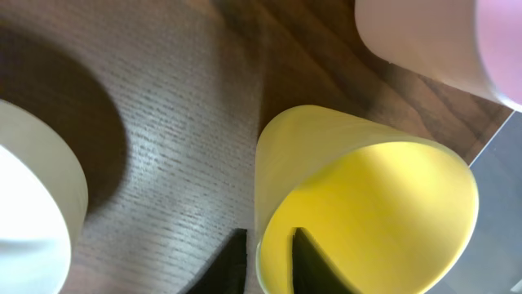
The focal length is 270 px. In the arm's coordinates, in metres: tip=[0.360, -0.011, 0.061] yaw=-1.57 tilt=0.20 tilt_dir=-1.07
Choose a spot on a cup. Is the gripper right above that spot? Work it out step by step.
Cup: at (42, 178)
Spot straight below the gripper: (242, 162)
Error right in the image: about -0.082 m
Error up in the image: about 0.017 m (measured parallel to the ground, though from here the point appears below the landing spot)
Image right, in the arm's axes = (cos(yaw), sin(yaw)) = (cos(-1.57), sin(-1.57)) = (0.001, -1.000)
Image up, in the arm's axes = (-sin(yaw), cos(yaw)) = (1.000, 0.001)
Move = error right * image right + error up * image up = -0.082 * (0.001, -1.000) + 0.017 * (1.000, 0.001) = (0.017, 0.082) m
Goal = tip + move = (0.360, -0.011) + (0.017, 0.082) = (0.377, 0.071) m
Length of the move = sqrt(0.017^2 + 0.082^2) = 0.084 m
Lined up (within 0.02 m)? 0.084 >= 0.02, so no
